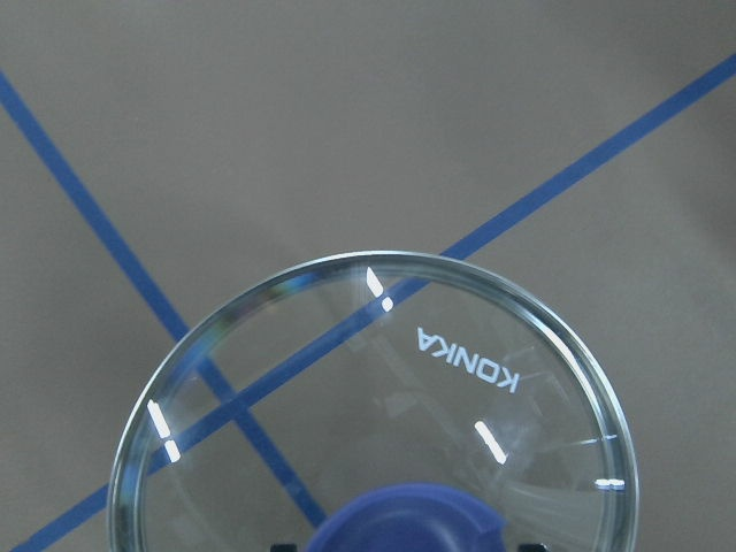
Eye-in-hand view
Let me know the depth of point 274,160. Measure in meters. Leave out the unit.
0.286
What's the camera depth reading for point 269,93? Measure in meters. Leave out the unit.
0.284
From the camera, how far is point 202,261? Measure in meters. Leave out the unit.
0.285
Tell me how far it is between point 657,190 and point 680,244. Measure in meters. Leave out the unit.
0.034
Does point 314,328 lie beyond 0.37 meters of the camera?
No
How far do you reckon point 308,446 is from point 274,160? Measure in meters. Leave out the unit.
0.153
